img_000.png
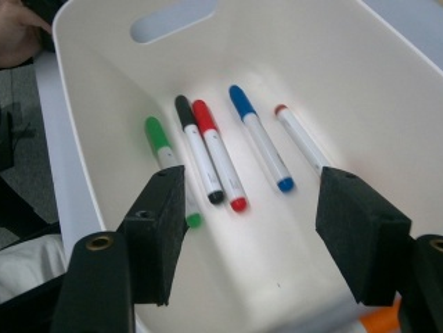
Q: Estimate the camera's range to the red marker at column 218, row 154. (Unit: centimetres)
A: 29.2 cm, roughly.
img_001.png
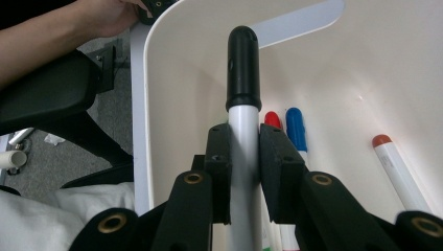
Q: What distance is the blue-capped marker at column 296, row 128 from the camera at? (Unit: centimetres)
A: Roughly 21.9 cm from the viewpoint.
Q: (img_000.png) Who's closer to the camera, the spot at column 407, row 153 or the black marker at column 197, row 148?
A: The spot at column 407, row 153 is the nearer one.
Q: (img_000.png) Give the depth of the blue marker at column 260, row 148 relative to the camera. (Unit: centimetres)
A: 29.6 cm or so.
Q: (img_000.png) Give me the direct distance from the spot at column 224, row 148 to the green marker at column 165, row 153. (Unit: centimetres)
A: Somewhere around 6.0 cm.
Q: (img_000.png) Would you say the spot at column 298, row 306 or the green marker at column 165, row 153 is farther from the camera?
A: I think the green marker at column 165, row 153.
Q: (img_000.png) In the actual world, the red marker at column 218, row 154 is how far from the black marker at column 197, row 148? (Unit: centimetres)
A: Just about 2.2 cm.
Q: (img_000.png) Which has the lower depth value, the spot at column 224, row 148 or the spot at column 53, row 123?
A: It's the spot at column 224, row 148.
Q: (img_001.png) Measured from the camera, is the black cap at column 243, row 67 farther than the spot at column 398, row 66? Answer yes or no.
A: no
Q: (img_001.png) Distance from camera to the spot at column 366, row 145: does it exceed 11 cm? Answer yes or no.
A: yes
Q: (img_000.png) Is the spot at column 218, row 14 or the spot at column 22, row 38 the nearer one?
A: Should be the spot at column 218, row 14.
